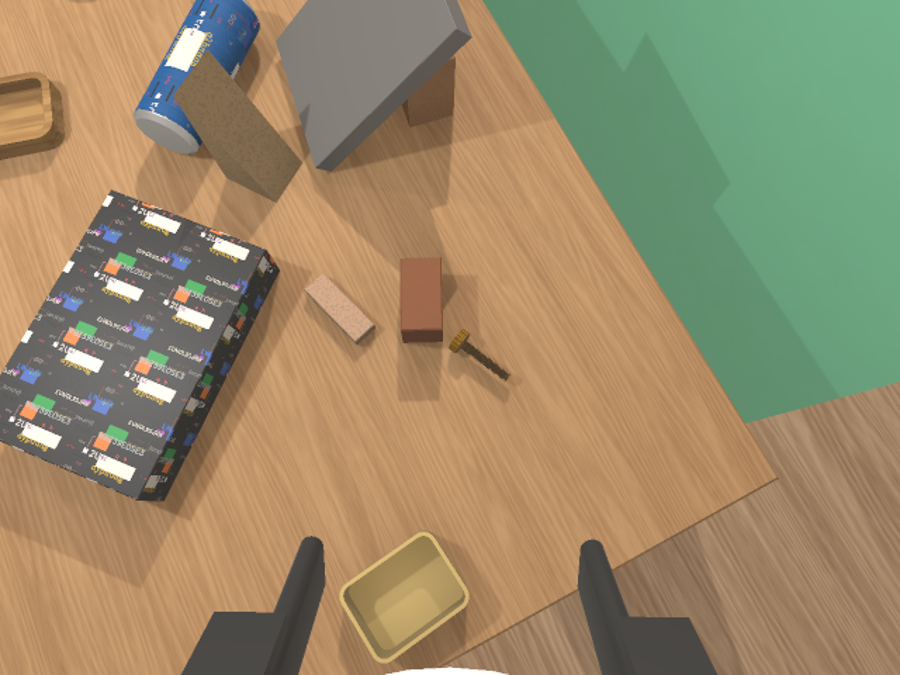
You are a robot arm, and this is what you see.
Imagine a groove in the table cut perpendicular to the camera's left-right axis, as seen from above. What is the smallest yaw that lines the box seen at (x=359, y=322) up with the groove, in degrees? ~48 deg.
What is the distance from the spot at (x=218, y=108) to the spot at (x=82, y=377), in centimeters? ~21.4 centimetres.
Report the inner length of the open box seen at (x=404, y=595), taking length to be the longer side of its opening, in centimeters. ~7.0 centimetres.
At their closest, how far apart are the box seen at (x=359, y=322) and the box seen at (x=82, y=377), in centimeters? ~2.8 centimetres.
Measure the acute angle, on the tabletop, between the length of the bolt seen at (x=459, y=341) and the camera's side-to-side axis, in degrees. ~38 deg.
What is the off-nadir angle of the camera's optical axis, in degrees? ~15 deg.
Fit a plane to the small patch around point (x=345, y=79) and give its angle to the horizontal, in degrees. ~44 deg.
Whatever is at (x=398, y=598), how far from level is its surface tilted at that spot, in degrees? ~0 deg.
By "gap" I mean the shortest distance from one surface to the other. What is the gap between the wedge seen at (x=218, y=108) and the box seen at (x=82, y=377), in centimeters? ~5.3 centimetres.
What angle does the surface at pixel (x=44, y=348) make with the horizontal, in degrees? ~0 deg.
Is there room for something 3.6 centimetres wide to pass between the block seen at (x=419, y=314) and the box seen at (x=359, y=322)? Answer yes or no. No.
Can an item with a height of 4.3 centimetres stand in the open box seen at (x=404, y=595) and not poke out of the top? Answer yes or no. No.
